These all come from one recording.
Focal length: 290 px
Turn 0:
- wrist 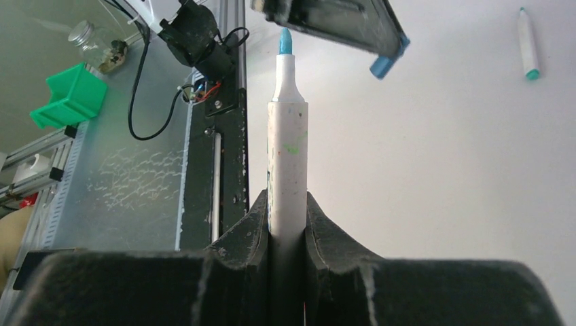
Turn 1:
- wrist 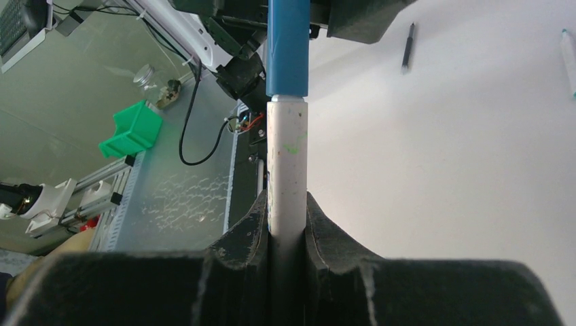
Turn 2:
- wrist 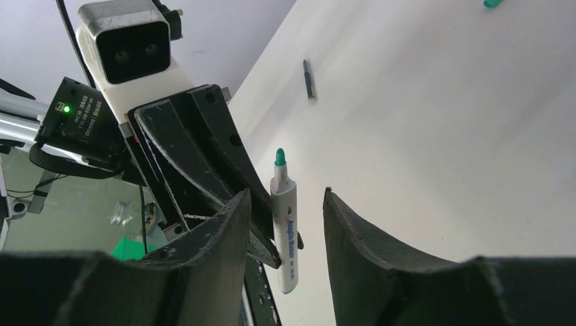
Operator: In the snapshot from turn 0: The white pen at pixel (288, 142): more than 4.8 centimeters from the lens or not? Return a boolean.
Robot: true
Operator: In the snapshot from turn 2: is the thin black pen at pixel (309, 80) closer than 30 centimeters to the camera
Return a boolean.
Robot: false
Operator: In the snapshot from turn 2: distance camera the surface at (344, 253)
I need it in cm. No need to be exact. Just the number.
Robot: 9
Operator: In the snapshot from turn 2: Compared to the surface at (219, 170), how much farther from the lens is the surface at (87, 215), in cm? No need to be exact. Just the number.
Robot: 139
